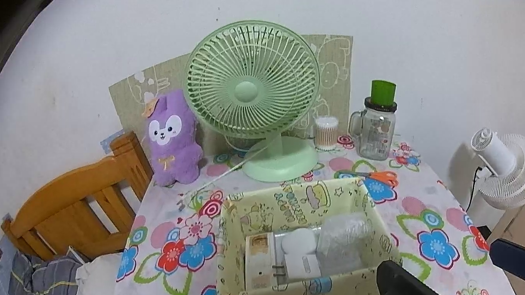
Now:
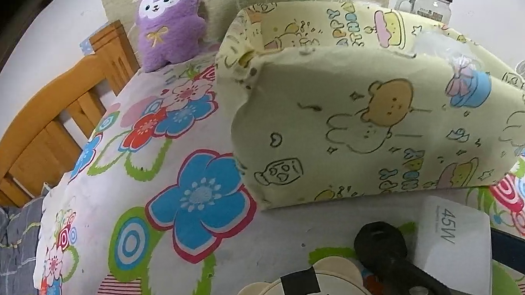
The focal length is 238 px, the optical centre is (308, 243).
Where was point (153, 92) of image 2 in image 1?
[170, 217]
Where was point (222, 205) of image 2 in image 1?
out of view
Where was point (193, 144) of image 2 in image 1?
[205, 280]
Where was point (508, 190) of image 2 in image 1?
out of view
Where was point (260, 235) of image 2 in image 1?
out of view
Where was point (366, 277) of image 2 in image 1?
out of view
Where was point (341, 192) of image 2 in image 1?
out of view
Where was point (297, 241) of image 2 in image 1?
out of view
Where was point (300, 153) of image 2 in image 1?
out of view
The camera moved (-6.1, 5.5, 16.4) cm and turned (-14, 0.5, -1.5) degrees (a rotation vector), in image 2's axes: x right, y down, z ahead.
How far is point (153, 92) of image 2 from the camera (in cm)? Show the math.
In image 1: (170, 217)
Lens distortion: too large to triangulate
Depth ≈ 23.2 cm
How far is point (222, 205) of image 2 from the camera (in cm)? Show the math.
In image 1: out of view, so can't triangulate
Depth ≈ 14.9 cm
